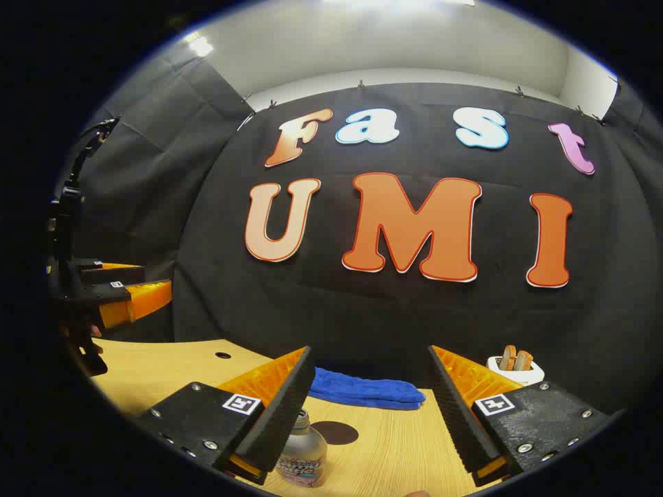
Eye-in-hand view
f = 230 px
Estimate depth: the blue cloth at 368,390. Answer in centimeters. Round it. It's roughly 42 centimeters from the lens.
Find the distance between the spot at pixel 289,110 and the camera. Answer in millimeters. 833 millimeters.
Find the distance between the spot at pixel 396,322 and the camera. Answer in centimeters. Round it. Close to 51 centimeters.
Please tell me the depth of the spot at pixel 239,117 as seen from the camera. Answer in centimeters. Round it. I'd estimate 90 centimeters.
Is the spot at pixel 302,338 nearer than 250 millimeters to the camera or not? No.
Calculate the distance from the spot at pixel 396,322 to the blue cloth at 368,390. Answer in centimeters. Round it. Around 21 centimeters, point to point.
